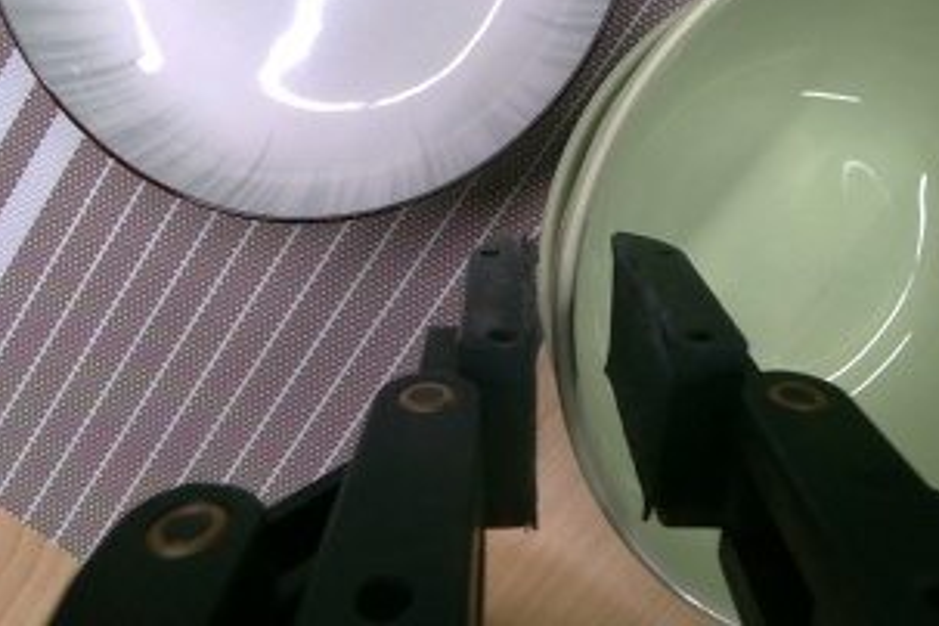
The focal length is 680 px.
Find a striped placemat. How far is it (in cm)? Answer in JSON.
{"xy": [119, 342], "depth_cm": 22.6}
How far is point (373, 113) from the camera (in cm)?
20.4
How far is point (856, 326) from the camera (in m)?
0.180
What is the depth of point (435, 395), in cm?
7.2
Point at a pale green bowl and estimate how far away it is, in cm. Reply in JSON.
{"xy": [881, 131], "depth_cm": 16.8}
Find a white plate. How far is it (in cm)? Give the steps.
Location: (302, 41)
Endpoints: (23, 51), (587, 51)
Apparent span = 587 - 23 = 564 px
Physical span ≈ 15.5 cm
Depth = focal length · physical span / apparent span = 680 · 15.5 / 564 = 18.7 cm
